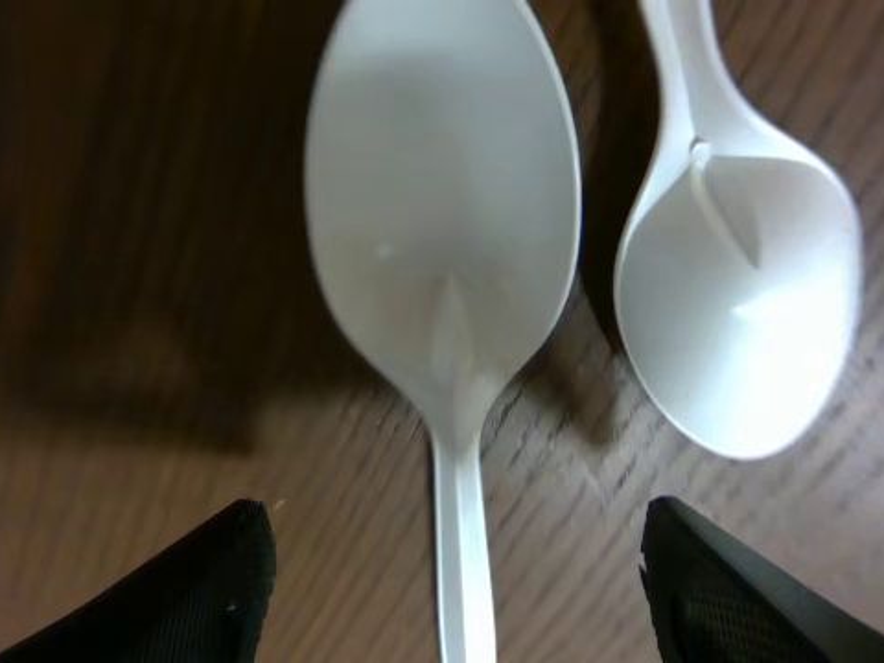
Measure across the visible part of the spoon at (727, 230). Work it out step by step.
Actual size ~ 3.6 cm
Opposite edges: (631, 221), (860, 243)
Apparent size = sqrt((860 - 631)**2 + (243 - 221)**2) = 230 px
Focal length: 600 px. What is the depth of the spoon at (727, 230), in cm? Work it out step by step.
Depth = focal length * actual size / apparent size = 600 * 3.6 / 230 = 9.4 cm
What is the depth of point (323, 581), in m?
0.124
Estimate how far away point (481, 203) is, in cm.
8.9
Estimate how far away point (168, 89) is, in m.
0.087
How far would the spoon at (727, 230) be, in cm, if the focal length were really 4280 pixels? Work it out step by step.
Depth = focal length * actual size / apparent size = 4280 * 3.6 / 230 = 67.0 cm
